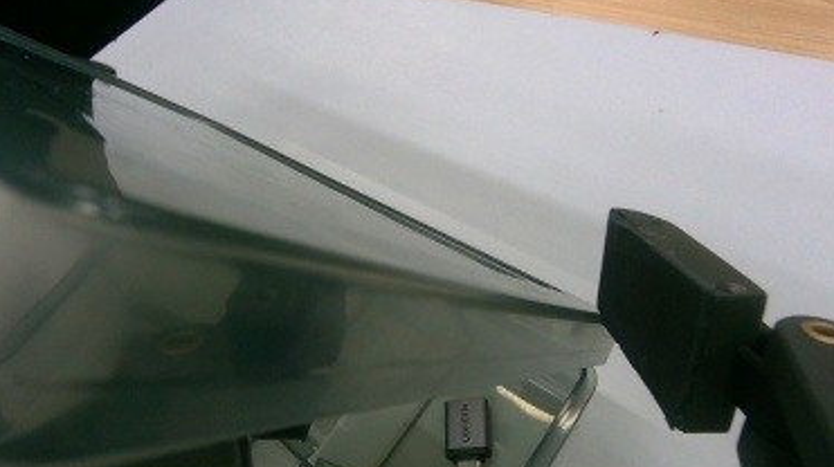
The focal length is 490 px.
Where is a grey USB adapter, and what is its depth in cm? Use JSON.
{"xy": [466, 411], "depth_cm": 16.1}
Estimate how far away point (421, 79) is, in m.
0.274
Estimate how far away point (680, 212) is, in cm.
18.9
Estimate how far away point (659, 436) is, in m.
0.151
